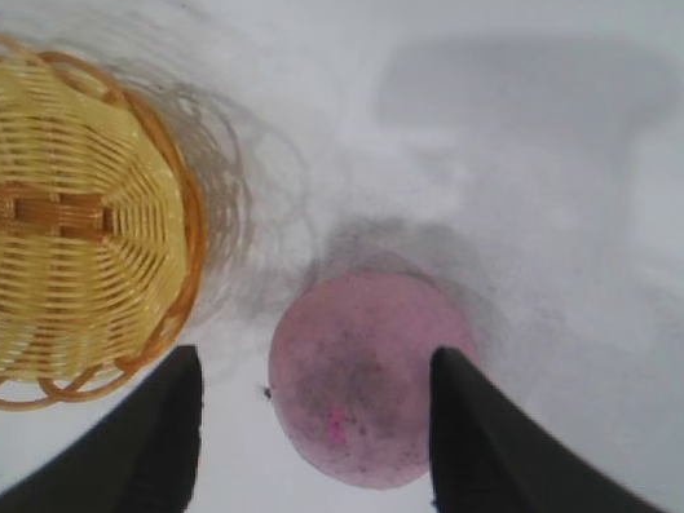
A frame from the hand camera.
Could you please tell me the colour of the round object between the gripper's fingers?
Dusky pink
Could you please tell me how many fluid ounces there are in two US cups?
There are 16 US fluid ounces in two US cups.
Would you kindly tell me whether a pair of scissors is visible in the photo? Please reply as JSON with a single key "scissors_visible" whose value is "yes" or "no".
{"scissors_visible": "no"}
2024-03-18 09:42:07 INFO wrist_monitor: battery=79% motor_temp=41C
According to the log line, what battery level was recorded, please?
The recorded battery level was 79%.
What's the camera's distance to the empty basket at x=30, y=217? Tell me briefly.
The empty basket at x=30, y=217 sits 9.3 inches from the camera.
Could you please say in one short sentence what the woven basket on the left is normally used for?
It is normally used for holding or carrying things such as fruit or bread.
